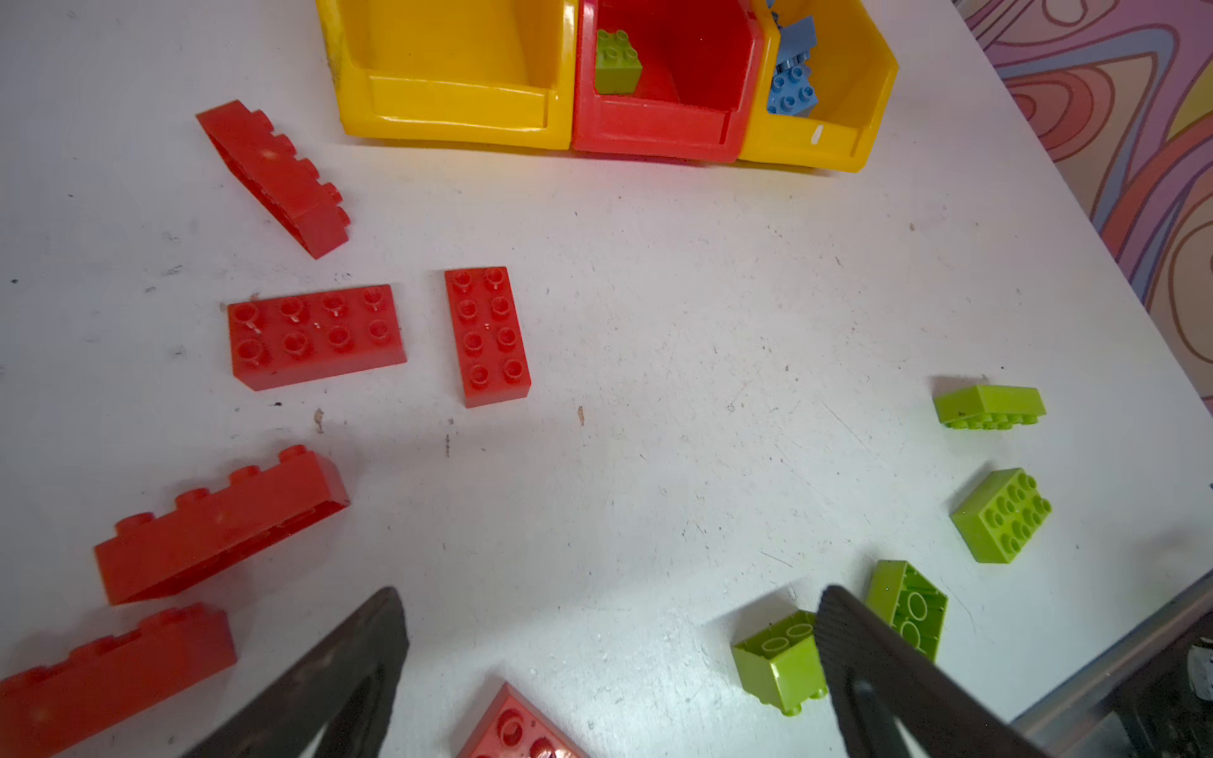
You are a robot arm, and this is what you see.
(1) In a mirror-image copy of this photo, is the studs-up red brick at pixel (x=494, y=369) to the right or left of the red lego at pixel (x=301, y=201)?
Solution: left
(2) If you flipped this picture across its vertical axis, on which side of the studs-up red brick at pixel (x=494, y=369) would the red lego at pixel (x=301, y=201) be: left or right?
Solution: right
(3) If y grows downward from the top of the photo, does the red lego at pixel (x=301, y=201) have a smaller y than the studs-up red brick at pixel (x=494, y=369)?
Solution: yes
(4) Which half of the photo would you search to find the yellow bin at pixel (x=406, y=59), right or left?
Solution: left
